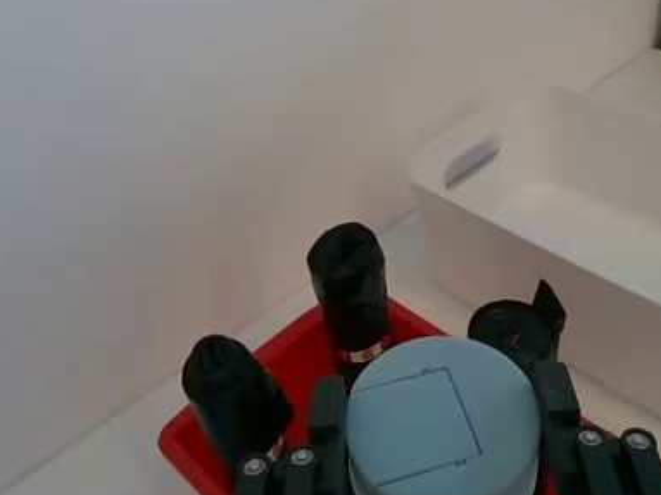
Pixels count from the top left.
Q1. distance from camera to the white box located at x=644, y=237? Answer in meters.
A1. ~0.591 meters

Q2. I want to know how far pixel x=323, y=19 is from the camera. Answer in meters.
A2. ~0.507 meters

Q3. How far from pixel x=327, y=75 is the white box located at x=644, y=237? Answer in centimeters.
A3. ~32.0 centimeters

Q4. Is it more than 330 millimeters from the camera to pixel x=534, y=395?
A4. no

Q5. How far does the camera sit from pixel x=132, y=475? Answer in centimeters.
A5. ~51.6 centimeters

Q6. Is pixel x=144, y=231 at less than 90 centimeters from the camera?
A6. yes

